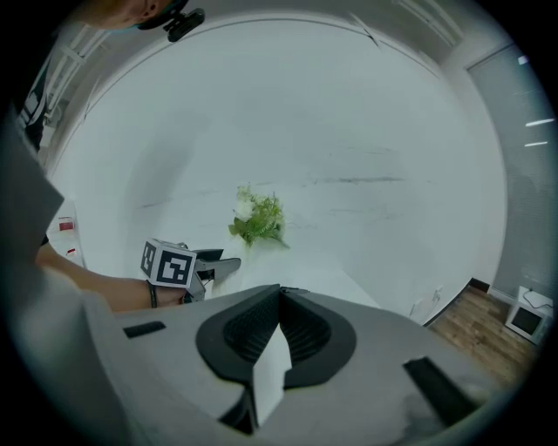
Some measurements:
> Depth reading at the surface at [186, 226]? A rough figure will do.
38 cm.
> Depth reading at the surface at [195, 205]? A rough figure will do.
38 cm.
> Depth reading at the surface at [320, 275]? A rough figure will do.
42 cm.
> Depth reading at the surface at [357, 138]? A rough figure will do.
39 cm.
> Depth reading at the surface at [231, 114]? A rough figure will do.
36 cm.
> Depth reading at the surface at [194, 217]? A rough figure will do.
38 cm.
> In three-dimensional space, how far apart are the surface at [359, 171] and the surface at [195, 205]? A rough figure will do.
56 cm.
